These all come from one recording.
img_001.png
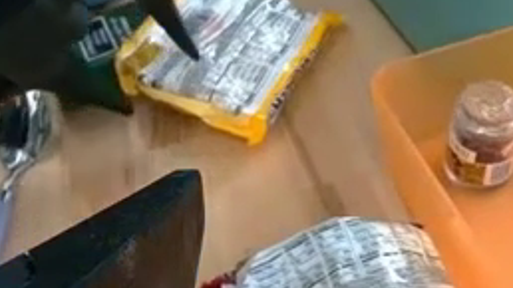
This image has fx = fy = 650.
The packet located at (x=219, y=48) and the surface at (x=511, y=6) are 18.5 cm apart.
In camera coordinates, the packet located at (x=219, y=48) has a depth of 42.4 cm.
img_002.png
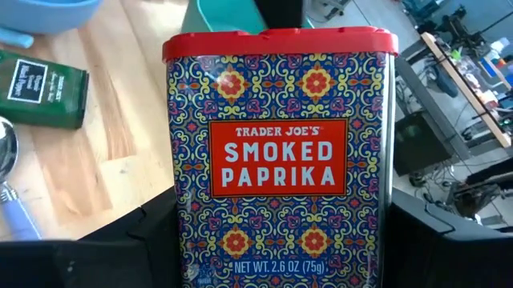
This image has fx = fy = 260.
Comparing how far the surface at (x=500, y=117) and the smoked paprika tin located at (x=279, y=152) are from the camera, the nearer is the smoked paprika tin located at (x=279, y=152).
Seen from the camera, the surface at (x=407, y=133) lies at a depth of 251.8 cm.
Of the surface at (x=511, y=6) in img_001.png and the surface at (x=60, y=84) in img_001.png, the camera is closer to the surface at (x=511, y=6) in img_001.png.
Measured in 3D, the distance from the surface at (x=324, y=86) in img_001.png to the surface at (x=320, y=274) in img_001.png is 17.8 cm.
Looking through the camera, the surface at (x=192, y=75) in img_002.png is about 7.0 cm away.
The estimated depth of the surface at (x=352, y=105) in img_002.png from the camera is 7.0 cm.
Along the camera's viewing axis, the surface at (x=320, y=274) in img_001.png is 29.8 cm out.
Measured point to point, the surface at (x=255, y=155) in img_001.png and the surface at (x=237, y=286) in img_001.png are 11.3 cm apart.
